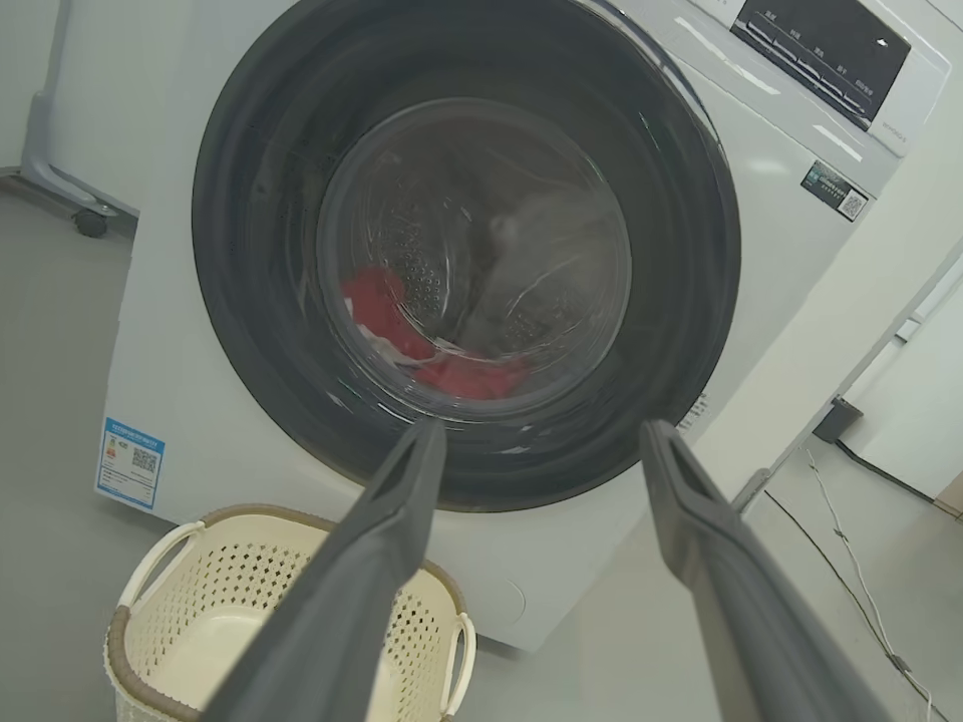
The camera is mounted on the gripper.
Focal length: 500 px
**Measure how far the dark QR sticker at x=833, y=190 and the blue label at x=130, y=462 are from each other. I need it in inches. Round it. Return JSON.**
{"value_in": 28}

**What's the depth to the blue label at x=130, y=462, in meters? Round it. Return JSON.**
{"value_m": 0.50}

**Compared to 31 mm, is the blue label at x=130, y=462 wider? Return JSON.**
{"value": true}

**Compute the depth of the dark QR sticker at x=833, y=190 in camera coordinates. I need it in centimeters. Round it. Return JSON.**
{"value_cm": 41}

